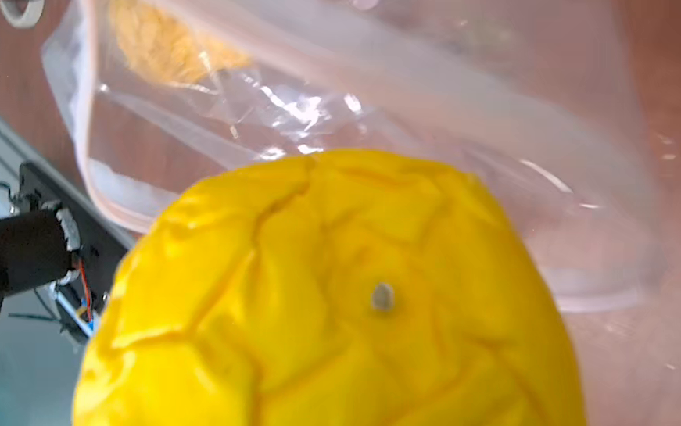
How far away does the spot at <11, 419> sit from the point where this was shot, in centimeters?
Around 66.5 cm.
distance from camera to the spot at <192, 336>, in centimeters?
Around 6.3 cm.
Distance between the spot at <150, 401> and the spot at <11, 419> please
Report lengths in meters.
Around 0.742 m.
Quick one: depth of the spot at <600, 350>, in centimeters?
Around 20.6 cm.
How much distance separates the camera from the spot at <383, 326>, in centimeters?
Around 6.4 cm.
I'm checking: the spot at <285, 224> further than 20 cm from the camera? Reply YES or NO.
NO.
